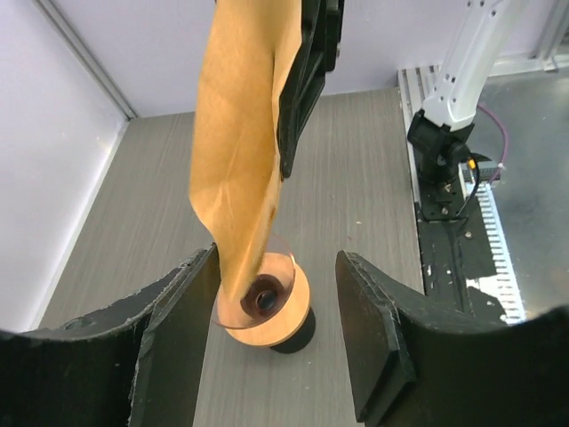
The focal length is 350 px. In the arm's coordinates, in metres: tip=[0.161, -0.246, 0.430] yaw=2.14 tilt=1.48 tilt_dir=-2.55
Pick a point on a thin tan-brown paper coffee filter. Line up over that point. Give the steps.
Thin tan-brown paper coffee filter: at (255, 37)
Going straight down, the gripper lands at: (355, 390)
Gap right in the image: about 0.003 m
Gap up in the image: about 0.085 m
Image right, in the arm's axes = (cos(yaw), sin(yaw)) = (cos(2.14), sin(2.14)) = (-0.539, 0.842)
Image up, in the arm's axes = (-sin(yaw), cos(yaw)) = (-0.842, -0.539)
Move = gap right * image right + gap up * image up = 0.003 * (-0.539, 0.842) + 0.085 * (-0.842, -0.539) = (-0.073, -0.043) m
New position = tip + move = (0.161, -0.246) + (-0.073, -0.043) = (0.088, -0.289) m
Length of the move = sqrt((-0.073)^2 + (-0.043)^2) = 0.085 m
Lined up to begin with (within 0.02 m)? 0.085 >= 0.02, so no
